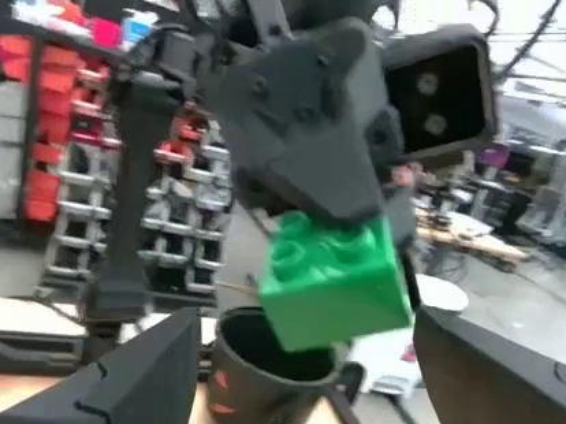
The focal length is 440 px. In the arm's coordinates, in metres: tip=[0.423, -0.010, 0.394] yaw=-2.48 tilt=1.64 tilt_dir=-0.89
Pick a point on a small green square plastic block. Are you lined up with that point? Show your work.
Small green square plastic block: at (334, 298)
Going straight down, the gripper lands at: (307, 324)
Offset right in the picture: about 0.003 m
Offset up in the picture: about -0.006 m (measured parallel to the ground, though from here the point appears above the landing spot)
Picture right, in the arm's axes = (cos(yaw), sin(yaw)) = (cos(-2.48), sin(-2.48)) = (-0.789, -0.614)
Picture up, in the arm's axes = (-sin(yaw), cos(yaw)) = (0.614, -0.789)
Move = offset right * picture right + offset up * picture up = 0.003 * (-0.789, -0.614) + (-0.006) * (0.614, -0.789) = (-0.006, 0.003) m
Goal = tip + move = (0.423, -0.010) + (-0.006, 0.003) = (0.417, -0.007) m
Distance to move = sqrt((-0.006)^2 + 0.003^2) = 0.007 m
Lined up (within 0.02 m)? 0.007 < 0.02, so yes
